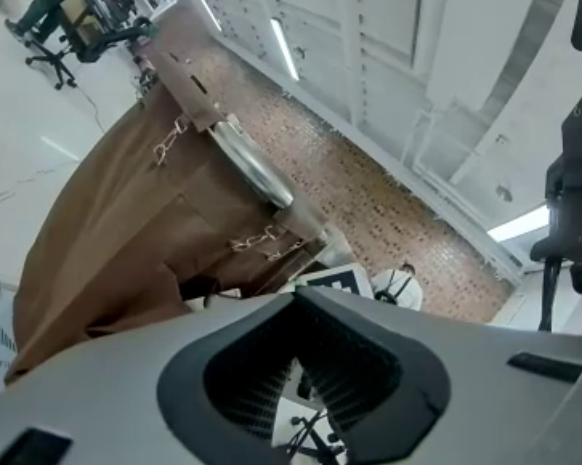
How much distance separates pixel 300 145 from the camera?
3.327 metres

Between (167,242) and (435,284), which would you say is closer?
(167,242)

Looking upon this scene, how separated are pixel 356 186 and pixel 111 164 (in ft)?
10.142

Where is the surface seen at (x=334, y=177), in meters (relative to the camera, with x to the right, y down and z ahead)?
(0.594, -0.742, 3.209)

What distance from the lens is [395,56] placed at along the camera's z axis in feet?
5.758

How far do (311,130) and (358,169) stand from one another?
903 mm

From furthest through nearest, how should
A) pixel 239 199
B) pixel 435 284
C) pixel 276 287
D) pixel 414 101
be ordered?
pixel 435 284 > pixel 414 101 > pixel 276 287 > pixel 239 199

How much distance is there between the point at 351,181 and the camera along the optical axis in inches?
124.55

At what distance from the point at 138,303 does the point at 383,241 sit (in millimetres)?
3062

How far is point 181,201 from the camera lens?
0.848ft

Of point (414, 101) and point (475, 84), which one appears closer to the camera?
point (475, 84)

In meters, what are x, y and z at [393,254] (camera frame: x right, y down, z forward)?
(1.294, 0.314, 3.012)

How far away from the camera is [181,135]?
0.241 m

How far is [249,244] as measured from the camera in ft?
1.045

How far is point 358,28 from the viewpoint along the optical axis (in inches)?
69.78

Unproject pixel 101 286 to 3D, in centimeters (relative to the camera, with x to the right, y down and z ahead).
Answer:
(-23.7, 8.1, 27.5)

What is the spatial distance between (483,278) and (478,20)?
307.6cm

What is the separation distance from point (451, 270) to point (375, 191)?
4.723 feet

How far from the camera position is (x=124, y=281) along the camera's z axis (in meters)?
0.283

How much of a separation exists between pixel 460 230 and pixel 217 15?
5454mm

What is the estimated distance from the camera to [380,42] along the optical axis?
1.730m

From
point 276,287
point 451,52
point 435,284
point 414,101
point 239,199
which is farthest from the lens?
point 435,284
